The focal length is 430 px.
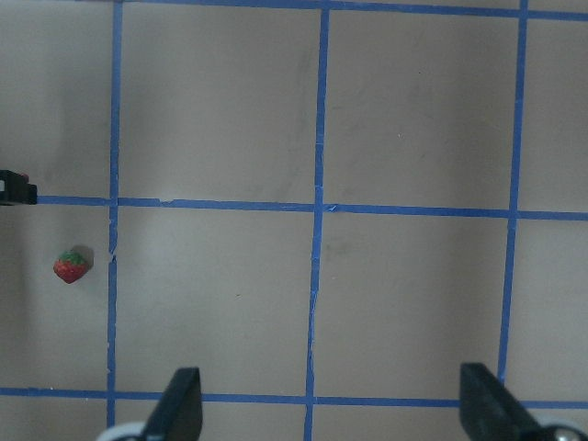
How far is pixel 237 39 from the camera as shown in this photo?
0.50 metres

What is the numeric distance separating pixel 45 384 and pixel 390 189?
480 mm

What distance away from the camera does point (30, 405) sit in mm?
517

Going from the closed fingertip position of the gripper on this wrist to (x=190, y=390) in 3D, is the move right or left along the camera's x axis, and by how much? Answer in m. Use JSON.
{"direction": "left", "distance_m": 0.045}

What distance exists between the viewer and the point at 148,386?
519 millimetres

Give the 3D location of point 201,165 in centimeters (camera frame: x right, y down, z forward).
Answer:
(-11.1, -6.7, 50.5)

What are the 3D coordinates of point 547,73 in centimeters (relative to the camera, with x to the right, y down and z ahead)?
(30.0, -17.8, 50.5)

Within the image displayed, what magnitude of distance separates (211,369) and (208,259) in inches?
5.33

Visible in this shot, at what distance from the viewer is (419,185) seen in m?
0.51

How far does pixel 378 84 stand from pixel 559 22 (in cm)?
22.7

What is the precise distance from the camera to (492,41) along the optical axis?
50.2 cm

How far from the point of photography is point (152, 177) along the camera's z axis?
0.51m

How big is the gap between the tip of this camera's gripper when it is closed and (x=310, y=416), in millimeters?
409

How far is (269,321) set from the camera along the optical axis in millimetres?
518

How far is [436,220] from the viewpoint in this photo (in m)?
0.51

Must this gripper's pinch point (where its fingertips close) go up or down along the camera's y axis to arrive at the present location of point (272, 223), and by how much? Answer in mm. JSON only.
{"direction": "up", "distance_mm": 56}

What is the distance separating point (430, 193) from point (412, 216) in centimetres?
3.5

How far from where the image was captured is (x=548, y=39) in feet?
1.65

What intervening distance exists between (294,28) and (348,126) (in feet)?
0.43

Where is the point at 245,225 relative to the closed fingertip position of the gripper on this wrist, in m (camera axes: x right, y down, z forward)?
(-0.071, -0.054, 0.350)

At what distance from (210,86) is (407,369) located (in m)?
0.41

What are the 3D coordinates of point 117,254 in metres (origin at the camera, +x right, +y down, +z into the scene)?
(-0.213, 0.039, 0.509)
